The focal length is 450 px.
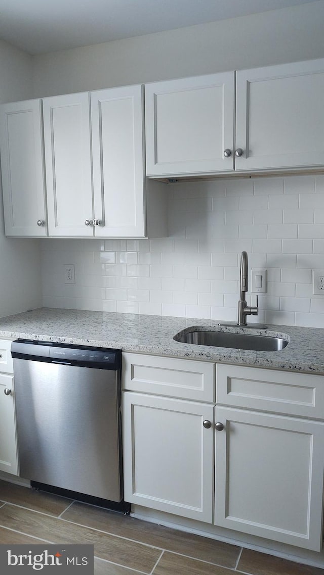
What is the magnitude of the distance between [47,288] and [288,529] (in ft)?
6.78

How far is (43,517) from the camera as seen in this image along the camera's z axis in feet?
7.50

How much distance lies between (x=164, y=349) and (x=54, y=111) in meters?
1.51

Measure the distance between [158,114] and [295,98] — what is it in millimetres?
675

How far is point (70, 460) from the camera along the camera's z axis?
2.29 meters

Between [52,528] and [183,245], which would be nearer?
[52,528]

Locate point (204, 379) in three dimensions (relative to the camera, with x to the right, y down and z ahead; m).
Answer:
(0.19, 0.41, 1.98)

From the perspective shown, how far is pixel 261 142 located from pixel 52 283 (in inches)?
66.8

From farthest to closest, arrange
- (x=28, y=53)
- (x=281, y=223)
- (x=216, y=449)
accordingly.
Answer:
(x=28, y=53), (x=281, y=223), (x=216, y=449)

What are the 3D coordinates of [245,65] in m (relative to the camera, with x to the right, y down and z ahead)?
(0.45, -1.19, 2.39)

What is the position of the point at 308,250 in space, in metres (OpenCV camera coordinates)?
(0.77, -0.19, 2.35)

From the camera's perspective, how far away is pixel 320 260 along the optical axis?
2.33 meters

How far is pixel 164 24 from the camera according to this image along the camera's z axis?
2463 millimetres

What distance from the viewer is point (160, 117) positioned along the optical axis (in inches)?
89.4

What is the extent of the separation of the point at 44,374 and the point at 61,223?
87 centimetres

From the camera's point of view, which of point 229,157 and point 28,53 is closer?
point 229,157

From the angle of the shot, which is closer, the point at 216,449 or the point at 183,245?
the point at 216,449

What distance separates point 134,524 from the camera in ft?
7.33

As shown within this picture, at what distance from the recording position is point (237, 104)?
6.89ft

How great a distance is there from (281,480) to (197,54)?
87.9 inches

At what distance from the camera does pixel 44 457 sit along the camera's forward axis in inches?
93.3

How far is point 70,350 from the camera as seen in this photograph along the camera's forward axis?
2199 mm

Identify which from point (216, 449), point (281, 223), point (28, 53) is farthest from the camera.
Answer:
point (28, 53)
